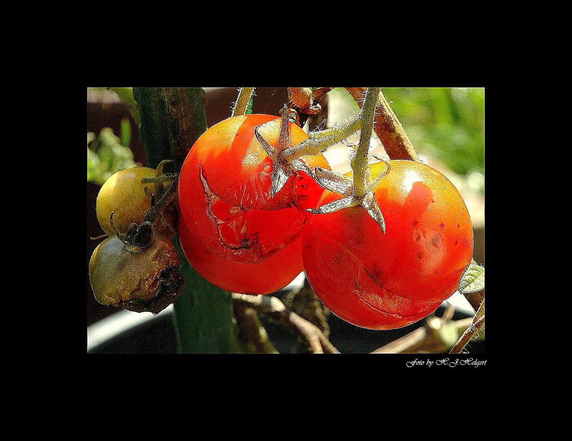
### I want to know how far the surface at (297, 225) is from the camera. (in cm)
33.7 centimetres.

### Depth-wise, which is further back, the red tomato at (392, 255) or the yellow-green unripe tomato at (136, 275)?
The yellow-green unripe tomato is the more distant one.

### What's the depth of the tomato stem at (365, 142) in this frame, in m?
The depth is 0.305 metres.

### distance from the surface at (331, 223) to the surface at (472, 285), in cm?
It comes to 9.8 centimetres.

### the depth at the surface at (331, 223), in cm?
31.5 centimetres.

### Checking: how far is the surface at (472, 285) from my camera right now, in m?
0.383 metres, roughly.

